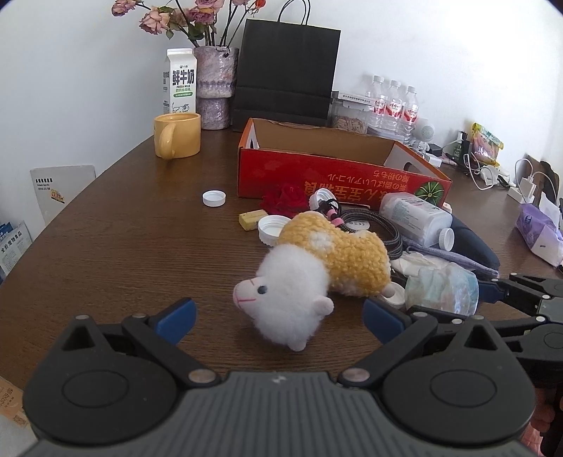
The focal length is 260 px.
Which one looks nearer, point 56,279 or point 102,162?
point 56,279

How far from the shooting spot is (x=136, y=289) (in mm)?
201

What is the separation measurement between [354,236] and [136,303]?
0.190 m

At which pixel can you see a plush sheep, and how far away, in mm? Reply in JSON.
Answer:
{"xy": [309, 270], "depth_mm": 180}

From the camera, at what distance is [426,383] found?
0.164 ft

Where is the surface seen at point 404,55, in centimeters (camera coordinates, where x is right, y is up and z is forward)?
(40.0, 57.7, 62.9)

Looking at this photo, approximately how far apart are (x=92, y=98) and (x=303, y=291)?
3.178ft

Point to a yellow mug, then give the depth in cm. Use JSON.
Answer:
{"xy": [177, 135], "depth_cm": 43.0}

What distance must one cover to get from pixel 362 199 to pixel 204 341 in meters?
0.281

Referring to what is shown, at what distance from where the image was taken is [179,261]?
23.9cm

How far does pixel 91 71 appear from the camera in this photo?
1.932 ft

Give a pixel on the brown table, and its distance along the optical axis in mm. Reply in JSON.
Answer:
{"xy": [116, 246], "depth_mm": 241}

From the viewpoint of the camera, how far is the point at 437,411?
1.58 inches

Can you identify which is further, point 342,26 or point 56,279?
point 342,26

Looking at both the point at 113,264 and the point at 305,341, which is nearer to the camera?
the point at 305,341

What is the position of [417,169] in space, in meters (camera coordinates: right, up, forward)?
(0.259, 0.122, 0.436)

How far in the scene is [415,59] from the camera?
2.077 feet

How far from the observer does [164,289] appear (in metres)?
0.207

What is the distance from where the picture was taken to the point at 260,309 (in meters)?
0.160

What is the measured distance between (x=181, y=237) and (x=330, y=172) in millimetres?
200
